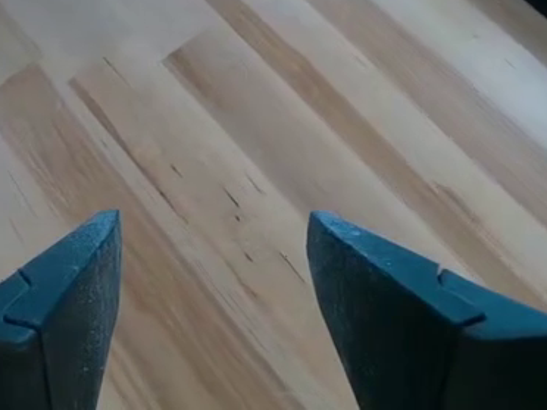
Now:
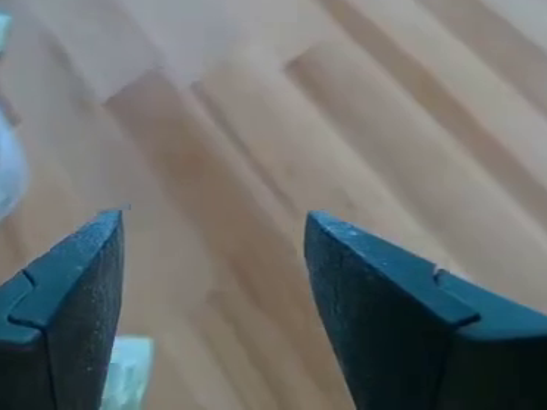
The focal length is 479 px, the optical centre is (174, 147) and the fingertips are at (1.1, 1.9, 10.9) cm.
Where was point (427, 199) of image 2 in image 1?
[308, 189]
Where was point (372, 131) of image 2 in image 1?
[254, 123]
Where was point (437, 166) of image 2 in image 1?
[316, 156]
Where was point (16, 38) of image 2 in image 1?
out of view
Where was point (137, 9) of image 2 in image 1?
[12, 1]
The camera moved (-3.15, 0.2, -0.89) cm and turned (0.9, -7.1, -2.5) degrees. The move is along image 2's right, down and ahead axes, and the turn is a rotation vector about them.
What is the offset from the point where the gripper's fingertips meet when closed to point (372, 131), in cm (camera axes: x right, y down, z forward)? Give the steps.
Same point in image 1: (254, 123)
Lens distortion: small
Corrected for the turn = (254, 123) rotated by (-0.9, 7.1, 2.5) degrees = (317, 135)
Shift in x = 317 − 372 = -55 px
Pixels from centre = 317 − 174 = 143 px
Depth = (focal length × move right − pixels from centre × move ahead) ÷ shift = (479 × (-3.15) − 143 × (-0.89)) ÷ (-55) = (-1508.85 − (-127.27)) ÷ (-55) = -1381.58 ÷ (-55) = 25.1 cm
Right of the camera = (x − centre x) × depth ÷ focal length = (372 − 174) × 25.1 ÷ 479 = 10.4 cm
Down from the camera = (y − centre y) × depth ÷ focal length = (131 − 147) × 25.1 ÷ 479 = -0.8 cm
Offset = (right, down, depth) − fingertips = (10.4, -0.8, 25.1) − (1.1, 1.9, 10.9) = (9.3, -2.7, 14.2) cm
Is that point where the fingertips would close? no
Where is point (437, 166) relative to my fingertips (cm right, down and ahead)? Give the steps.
Same point in image 1: (316, 156)
Lens distortion: small
Corrected for the turn = (316, 156) rotated by (-0.9, 7.1, 2.5) degrees = (383, 172)
Shift in x = 383 − 437 = -54 px
Pixels from centre = 383 − 174 = 209 px
Depth = (focal length × move right − pixels from centre × move ahead) ÷ shift = (479 × (-3.15) − 209 × (-0.89)) ÷ (-54) = (-1508.85 − (-186.01)) ÷ (-54) = -1322.84 ÷ (-54) = 24.5 cm
Right of the camera = (x − centre x) × depth ÷ focal length = (437 − 174) × 24.5 ÷ 479 = 13.5 cm
Down from the camera = (y − centre y) × depth ÷ focal length = (166 − 147) × 24.5 ÷ 479 = 1.0 cm
Offset = (right, down, depth) − fingertips = (13.5, 1.0, 24.5) − (1.1, 1.9, 10.9) = (12.4, -0.9, 13.6) cm
Is that point where the fingertips would close? no
